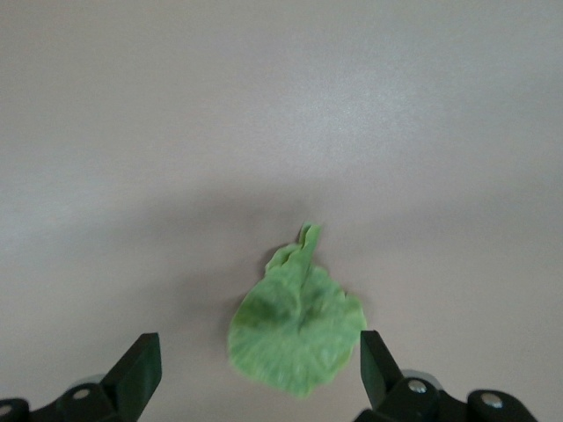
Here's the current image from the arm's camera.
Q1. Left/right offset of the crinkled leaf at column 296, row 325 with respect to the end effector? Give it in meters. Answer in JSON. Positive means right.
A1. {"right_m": 0.022}

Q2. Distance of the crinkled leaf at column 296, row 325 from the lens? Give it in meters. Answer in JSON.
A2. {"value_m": 0.288}

